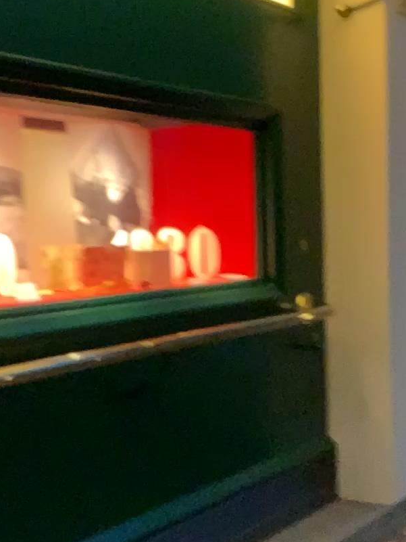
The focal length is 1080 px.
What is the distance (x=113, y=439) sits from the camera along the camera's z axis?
350cm

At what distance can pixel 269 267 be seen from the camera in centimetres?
457

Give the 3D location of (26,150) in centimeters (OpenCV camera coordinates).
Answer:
(-64, -44, 402)

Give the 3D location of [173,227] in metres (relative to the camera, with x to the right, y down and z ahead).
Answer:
(-0.12, -0.19, 4.67)

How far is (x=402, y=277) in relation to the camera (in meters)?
4.94

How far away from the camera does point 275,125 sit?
455 centimetres

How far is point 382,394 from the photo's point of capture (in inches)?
191

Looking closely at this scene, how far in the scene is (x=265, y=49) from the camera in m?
4.59

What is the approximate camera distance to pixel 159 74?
12.3 feet

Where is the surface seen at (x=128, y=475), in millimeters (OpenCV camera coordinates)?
(-251, 682, 3578)

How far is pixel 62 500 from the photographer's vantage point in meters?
3.27

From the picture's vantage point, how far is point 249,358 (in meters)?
4.29
